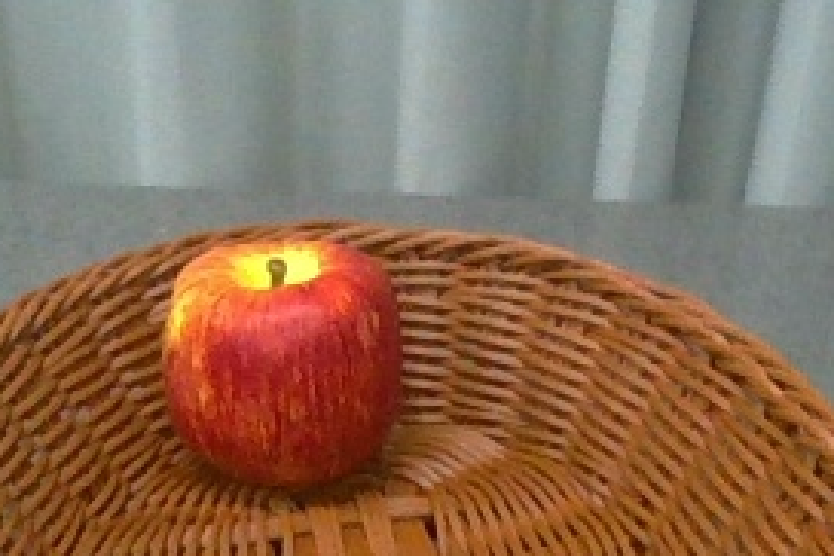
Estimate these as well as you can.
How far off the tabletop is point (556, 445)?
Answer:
2 cm
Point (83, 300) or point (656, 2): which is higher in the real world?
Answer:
Point (656, 2)
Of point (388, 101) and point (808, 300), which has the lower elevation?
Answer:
Point (808, 300)
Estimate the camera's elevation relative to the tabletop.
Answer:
22 cm
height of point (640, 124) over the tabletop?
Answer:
4 cm
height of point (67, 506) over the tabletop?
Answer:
2 cm
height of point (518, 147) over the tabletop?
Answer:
2 cm
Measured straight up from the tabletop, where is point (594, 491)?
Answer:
2 cm
